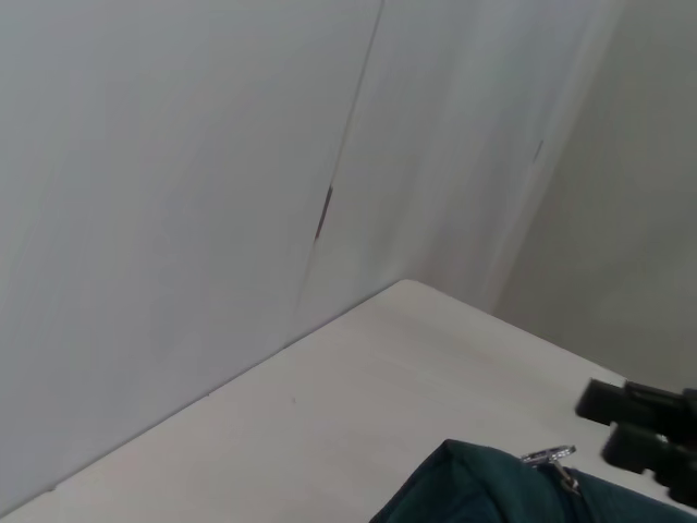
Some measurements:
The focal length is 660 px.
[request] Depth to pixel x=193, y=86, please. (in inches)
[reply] ~12.0 in
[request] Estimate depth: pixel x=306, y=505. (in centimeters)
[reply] ~41.7 cm
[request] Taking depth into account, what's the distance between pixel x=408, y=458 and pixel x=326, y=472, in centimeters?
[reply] ~7.4 cm
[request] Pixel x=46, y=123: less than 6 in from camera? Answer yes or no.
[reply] no
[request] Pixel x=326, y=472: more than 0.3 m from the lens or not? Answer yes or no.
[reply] yes
